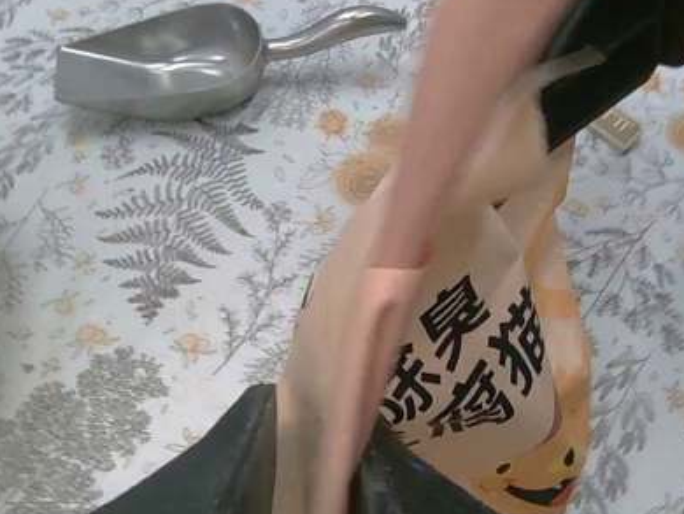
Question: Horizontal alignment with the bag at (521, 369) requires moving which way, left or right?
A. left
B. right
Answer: B.

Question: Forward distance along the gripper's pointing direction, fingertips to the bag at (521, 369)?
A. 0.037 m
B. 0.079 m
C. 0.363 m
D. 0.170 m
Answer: A.

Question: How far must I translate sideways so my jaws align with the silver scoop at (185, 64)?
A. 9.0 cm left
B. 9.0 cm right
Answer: A.

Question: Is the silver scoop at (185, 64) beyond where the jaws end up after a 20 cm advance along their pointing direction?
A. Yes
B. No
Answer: A.

